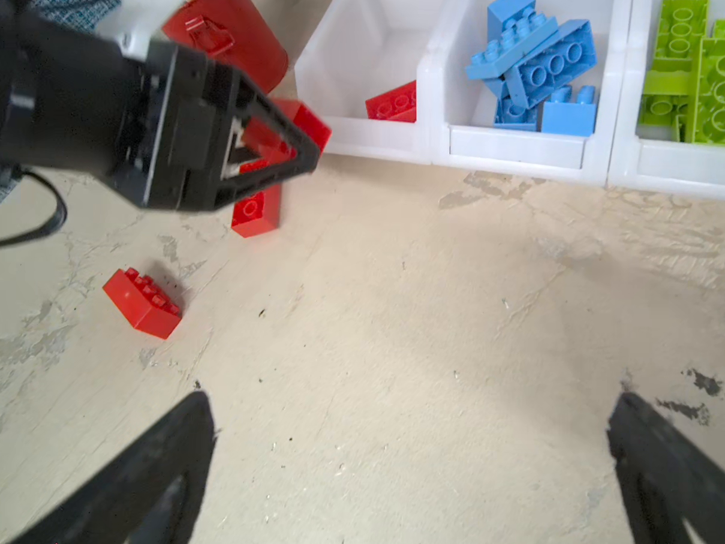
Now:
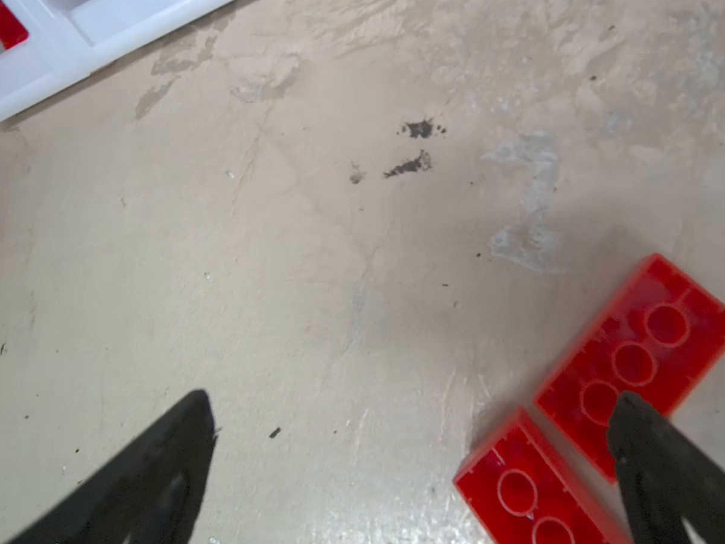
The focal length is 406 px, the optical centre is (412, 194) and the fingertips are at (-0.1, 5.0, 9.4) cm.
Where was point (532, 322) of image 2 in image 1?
out of view
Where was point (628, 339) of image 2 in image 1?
out of view
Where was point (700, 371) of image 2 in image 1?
out of view
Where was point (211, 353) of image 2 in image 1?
[437, 443]
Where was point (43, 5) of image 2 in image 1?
[441, 114]
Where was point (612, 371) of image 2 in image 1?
out of view
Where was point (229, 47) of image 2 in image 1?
[540, 200]
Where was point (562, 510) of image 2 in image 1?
out of view
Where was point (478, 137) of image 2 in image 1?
out of view
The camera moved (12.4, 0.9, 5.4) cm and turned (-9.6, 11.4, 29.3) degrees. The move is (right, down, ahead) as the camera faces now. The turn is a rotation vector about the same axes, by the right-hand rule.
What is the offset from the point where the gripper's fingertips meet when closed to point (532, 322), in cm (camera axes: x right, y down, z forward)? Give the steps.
In image 1: out of view, so can't triangulate
Estimated depth ≈ 16.4 cm
Right of the camera ≈ 4.8 cm
Down from the camera ≈ 4.8 cm
From the fingertips = (right, down, depth) − fingertips = (4.8, 4.8, 16.4) − (-0.1, 5.0, 9.4) = (4.9, -0.2, 7.0) cm
Would the fingertips close on that exact spot? no
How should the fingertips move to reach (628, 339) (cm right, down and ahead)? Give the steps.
In image 1: out of view, so can't triangulate
Estimated depth ≈ 13.2 cm
Right of the camera ≈ 7.0 cm
Down from the camera ≈ 4.4 cm
From the fingertips = (right, down, depth) − fingertips = (7.0, 4.4, 13.2) − (-0.1, 5.0, 9.4) = (7.1, -0.6, 3.8) cm
Would the fingertips close on that exact spot? no
